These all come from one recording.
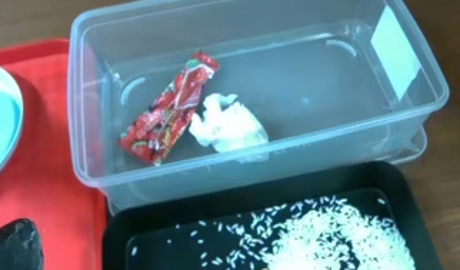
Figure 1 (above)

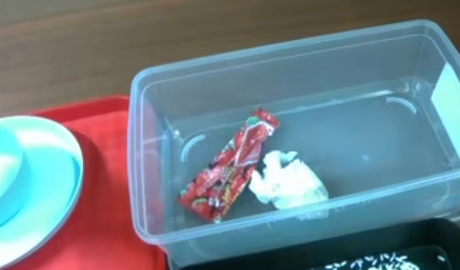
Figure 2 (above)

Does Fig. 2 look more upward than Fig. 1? Yes
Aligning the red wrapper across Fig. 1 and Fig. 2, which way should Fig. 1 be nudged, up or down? Down
